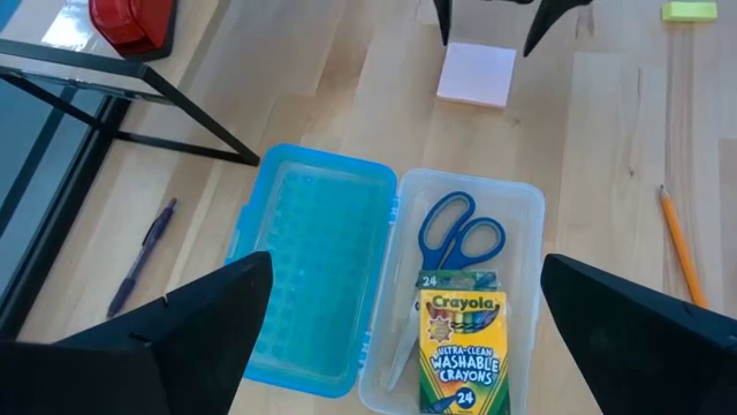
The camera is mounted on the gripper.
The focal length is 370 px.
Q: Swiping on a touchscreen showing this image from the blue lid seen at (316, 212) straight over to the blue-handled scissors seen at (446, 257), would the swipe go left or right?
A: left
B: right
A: B
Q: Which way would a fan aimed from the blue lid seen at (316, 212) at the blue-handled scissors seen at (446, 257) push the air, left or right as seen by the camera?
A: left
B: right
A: B
